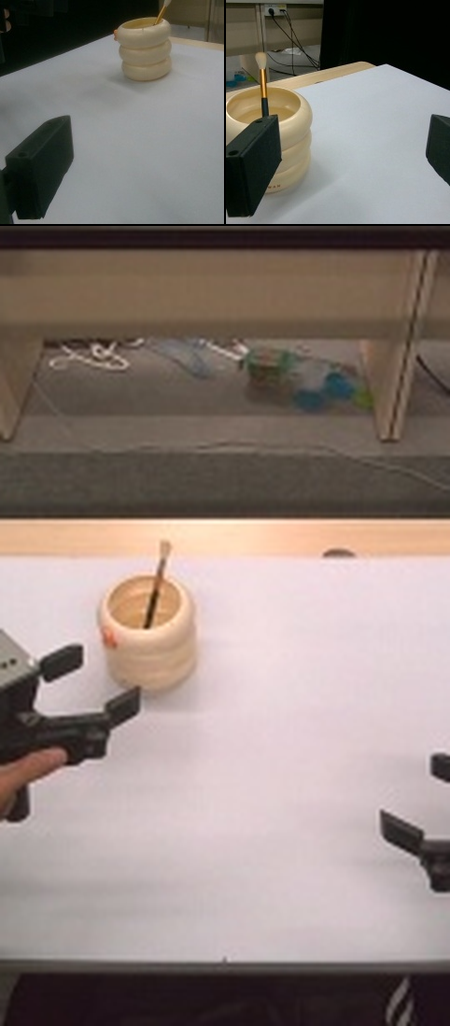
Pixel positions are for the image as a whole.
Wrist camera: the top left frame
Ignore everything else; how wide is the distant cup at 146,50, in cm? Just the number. 9.7
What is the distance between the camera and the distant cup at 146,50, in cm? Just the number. 36.1
